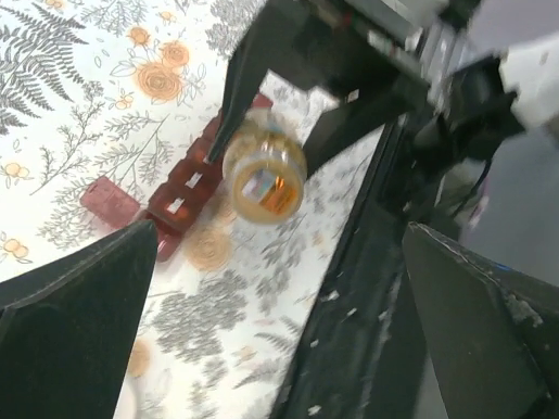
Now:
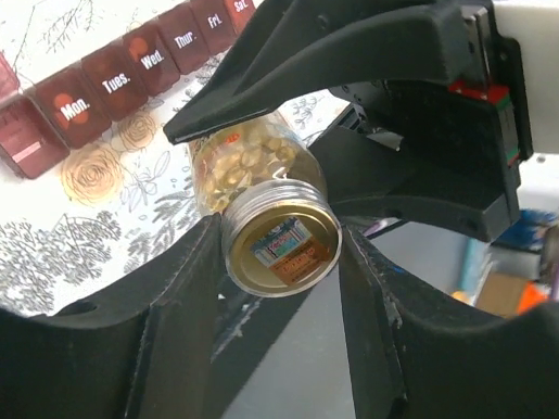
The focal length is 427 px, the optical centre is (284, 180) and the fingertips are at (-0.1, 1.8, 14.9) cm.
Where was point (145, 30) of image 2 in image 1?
[198, 142]
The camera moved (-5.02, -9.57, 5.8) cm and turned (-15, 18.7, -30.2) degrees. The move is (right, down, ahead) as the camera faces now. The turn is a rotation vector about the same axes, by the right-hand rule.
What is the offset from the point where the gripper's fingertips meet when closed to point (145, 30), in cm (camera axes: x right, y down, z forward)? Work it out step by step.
Same point in image 1: (198, 142)
Lens distortion: small
Corrected for the turn = (198, 142) rotated by (15, -18.7, 30.2) degrees = (102, -73)
Parallax in y = -73 - 30 = -103 px
Pixels from centre = -73 - 180 = -253 px
Depth = (focal length * move down - pixels from centre * move ahead) / parallax = (427 * (-9.57) - (-253) * 5.8) / (-103) = (-4086.39 - (-1467.4)) / (-103) = -2618.99 / (-103) = 25.4 cm
Right of the camera = (x - centre x) * depth / focal length = (145 - 284) * 25.4 / 427 = -8.3 cm
Down from the camera = (y - centre y) * depth / focal length = (30 - 180) * 25.4 / 427 = -8.9 cm
Offset = (right, down, depth) - fingertips = (-8.3, -8.9, 25.4) - (-0.1, 1.8, 14.9) = (-8.2, -10.7, 10.5) cm
Would closing now pinch that exact spot? no
